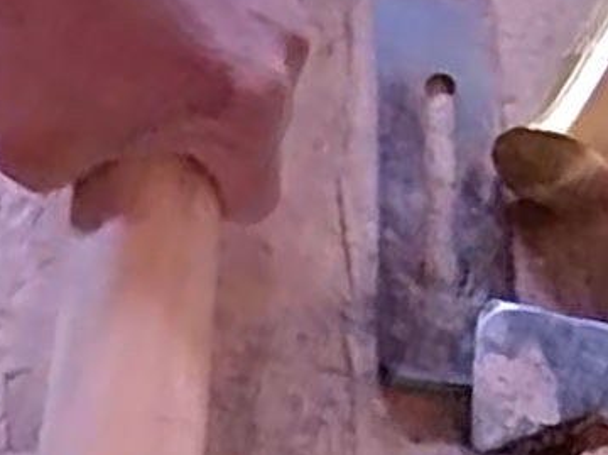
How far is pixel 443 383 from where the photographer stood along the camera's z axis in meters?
0.435

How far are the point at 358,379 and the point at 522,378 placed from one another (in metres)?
0.055

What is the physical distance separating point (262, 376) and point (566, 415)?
0.324ft

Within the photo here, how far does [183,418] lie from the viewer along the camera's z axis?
1.175 ft

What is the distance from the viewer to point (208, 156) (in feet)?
1.256

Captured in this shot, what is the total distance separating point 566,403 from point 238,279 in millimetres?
115

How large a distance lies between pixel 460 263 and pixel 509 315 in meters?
0.034

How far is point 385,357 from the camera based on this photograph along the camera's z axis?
0.439 meters

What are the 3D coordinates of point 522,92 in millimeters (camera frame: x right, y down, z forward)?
(80, -49, 488)

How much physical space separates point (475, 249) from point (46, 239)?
148 millimetres

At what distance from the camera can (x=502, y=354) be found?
0.420 metres

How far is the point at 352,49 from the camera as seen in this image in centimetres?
49.6

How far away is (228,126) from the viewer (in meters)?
0.367

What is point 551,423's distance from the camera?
41.0 cm

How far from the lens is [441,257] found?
0.455 meters

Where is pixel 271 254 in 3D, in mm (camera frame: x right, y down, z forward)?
(-11, 9, 449)

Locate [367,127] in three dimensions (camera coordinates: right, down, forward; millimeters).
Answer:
(23, -35, 475)
